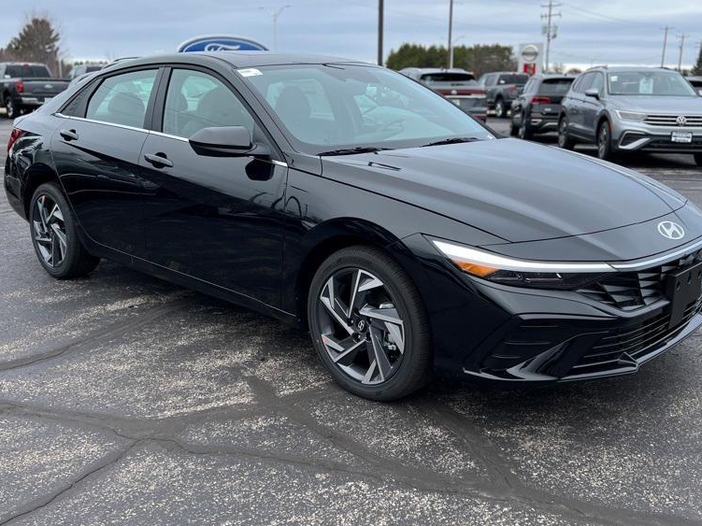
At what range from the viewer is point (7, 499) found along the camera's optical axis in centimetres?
293

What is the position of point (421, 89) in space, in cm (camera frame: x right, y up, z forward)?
(47, 116, 519)

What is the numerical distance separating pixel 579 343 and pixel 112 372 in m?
2.35

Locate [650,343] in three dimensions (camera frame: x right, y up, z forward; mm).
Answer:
(1289, -346, 3376)

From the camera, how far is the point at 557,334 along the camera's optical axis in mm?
3093

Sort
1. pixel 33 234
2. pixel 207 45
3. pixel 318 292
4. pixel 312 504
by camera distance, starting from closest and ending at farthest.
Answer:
pixel 312 504 < pixel 318 292 < pixel 33 234 < pixel 207 45

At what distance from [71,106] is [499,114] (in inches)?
992

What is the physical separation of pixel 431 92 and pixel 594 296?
2.52 metres

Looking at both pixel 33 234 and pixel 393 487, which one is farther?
pixel 33 234

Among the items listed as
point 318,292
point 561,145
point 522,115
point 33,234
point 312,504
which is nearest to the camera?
point 312,504

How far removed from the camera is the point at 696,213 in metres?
3.89

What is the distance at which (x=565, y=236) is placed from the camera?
10.4ft

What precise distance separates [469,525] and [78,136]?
381 cm

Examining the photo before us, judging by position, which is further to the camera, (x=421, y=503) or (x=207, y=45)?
(x=207, y=45)

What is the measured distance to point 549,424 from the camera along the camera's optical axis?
3479mm

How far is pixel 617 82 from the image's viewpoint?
13640 mm

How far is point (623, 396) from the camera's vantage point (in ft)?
12.2

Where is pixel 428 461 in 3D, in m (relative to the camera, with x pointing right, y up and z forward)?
(0.31, -0.79, 3.16)

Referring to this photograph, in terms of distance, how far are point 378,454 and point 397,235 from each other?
35.6 inches

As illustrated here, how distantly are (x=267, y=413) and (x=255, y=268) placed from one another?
2.59 feet

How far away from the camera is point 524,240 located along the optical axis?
3.14m

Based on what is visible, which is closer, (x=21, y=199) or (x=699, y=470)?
(x=699, y=470)

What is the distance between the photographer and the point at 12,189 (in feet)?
20.1
